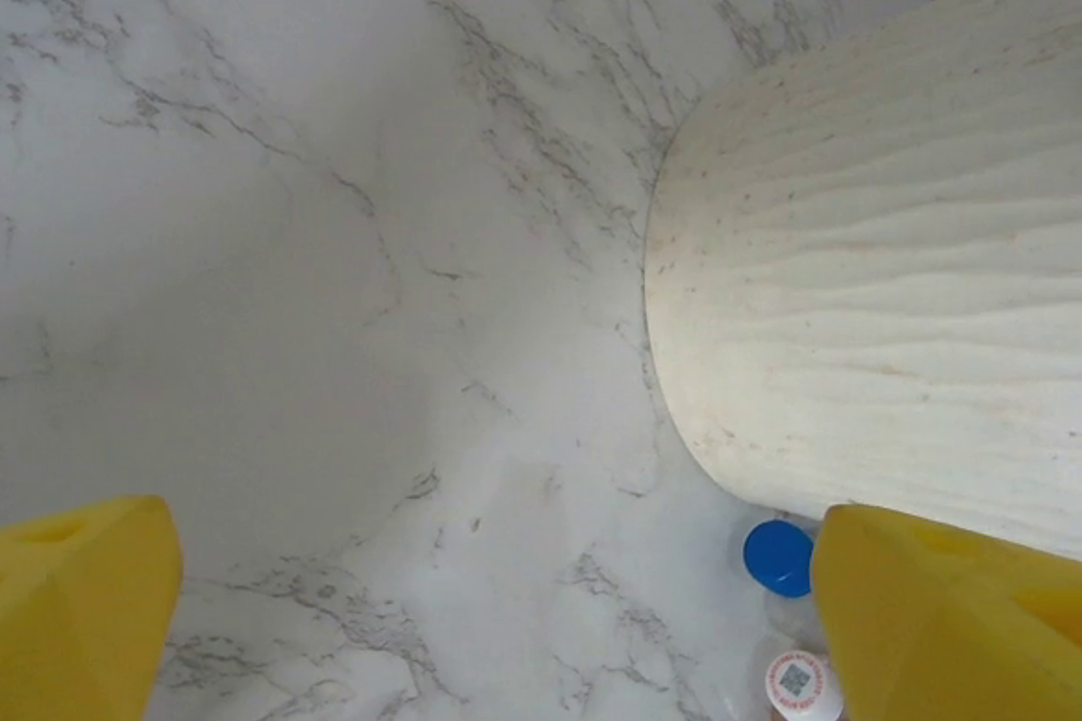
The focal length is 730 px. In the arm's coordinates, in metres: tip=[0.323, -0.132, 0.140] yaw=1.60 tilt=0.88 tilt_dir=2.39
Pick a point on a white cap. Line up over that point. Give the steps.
White cap: pixel (801, 684)
Spot straight below the gripper: (184, 442)
Offset right in the picture ≈ 0.252 m
Offset up in the picture ≈ -0.117 m
Picture right, in the arm's axes = (cos(yaw), sin(yaw)) = (cos(1.60), sin(1.60)) = (-0.029, 1.000)
Picture up, in the arm's axes = (-sin(yaw), cos(yaw)) = (-1.000, -0.029)
Move = offset right * picture right + offset up * picture up = 0.252 * (-0.029, 1.000) + (-0.117) * (-1.000, -0.029) = (0.110, 0.255) m
Target = tip + move = (0.323, -0.132) + (0.110, 0.255) = (0.433, 0.123) m
Distance to move = sqrt(0.110^2 + 0.255^2) = 0.278 m
Lined up before moving (within 0.02 m)? 0.278 >= 0.02, so no
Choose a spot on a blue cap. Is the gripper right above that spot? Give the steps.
Blue cap: pixel (777, 551)
Spot straight below the gripper: (184, 442)
Offset right in the picture ≈ 0.246 m
Offset up in the picture ≈ -0.060 m
Picture right, in the arm's axes = (cos(yaw), sin(yaw)) = (cos(1.60), sin(1.60)) = (-0.029, 1.000)
Picture up, in the arm's axes = (-sin(yaw), cos(yaw)) = (-1.000, -0.029)
Move = offset right * picture right + offset up * picture up = 0.246 * (-0.029, 1.000) + (-0.060) * (-1.000, -0.029) = (0.053, 0.248) m
Target = tip + move = (0.323, -0.132) + (0.053, 0.248) = (0.376, 0.116) m
Distance to move = sqrt(0.053^2 + 0.248^2) = 0.254 m
Lined up (within 0.02 m)? 0.254 >= 0.02, so no
